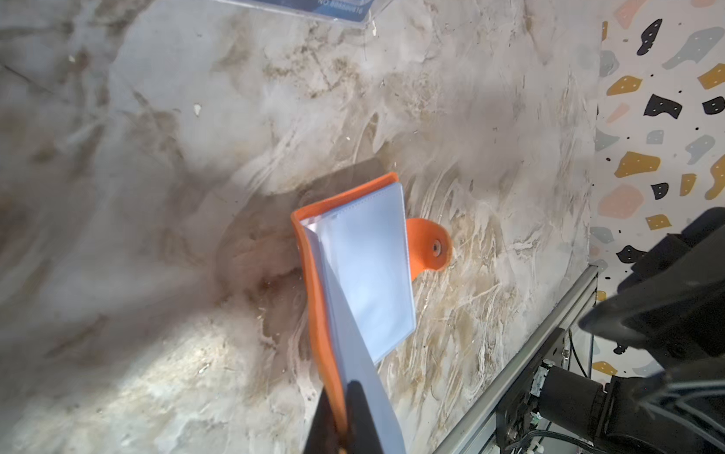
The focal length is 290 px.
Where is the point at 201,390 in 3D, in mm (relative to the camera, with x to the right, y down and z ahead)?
(-70, 66, 120)

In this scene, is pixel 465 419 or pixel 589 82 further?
pixel 589 82

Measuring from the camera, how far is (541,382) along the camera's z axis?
15.24 inches

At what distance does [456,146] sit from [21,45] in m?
0.232

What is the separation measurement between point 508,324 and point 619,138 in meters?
0.422

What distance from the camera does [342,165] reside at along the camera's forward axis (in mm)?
162

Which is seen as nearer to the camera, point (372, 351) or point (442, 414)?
point (372, 351)

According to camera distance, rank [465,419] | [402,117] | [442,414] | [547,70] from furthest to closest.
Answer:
[547,70], [465,419], [442,414], [402,117]

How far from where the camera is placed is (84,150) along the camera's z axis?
0.295 feet

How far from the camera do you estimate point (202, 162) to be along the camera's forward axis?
0.374 ft

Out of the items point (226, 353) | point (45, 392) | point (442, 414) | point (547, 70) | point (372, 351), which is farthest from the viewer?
point (547, 70)

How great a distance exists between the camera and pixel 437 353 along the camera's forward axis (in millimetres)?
244

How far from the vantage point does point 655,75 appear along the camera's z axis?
503 millimetres

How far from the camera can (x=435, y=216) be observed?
0.226 m

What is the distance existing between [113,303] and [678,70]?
2.381 ft

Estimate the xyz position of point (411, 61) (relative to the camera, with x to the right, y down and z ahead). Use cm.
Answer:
(3.0, -9.8, 19.3)

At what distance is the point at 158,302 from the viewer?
0.350 ft

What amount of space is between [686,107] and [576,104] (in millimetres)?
213

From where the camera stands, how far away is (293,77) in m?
0.138

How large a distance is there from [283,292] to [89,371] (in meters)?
0.076

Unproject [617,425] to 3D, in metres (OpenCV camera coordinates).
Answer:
(0.255, 0.186, 0.310)

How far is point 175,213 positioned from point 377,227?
0.304ft

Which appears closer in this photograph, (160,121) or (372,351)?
(160,121)
